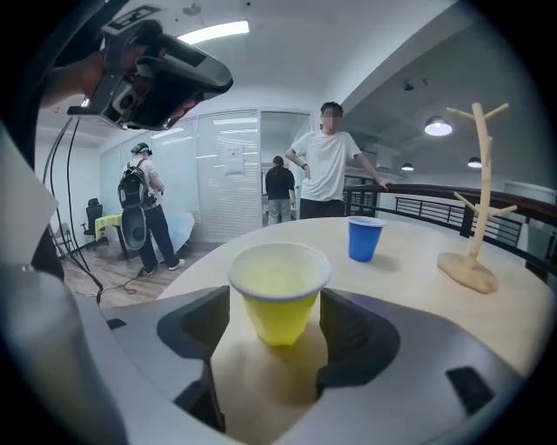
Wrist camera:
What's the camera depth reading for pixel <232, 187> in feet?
6.9

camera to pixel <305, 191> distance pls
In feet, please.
3.8

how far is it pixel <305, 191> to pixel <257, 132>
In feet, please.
5.1

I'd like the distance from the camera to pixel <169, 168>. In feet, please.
6.3

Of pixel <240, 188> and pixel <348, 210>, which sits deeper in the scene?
pixel <240, 188>

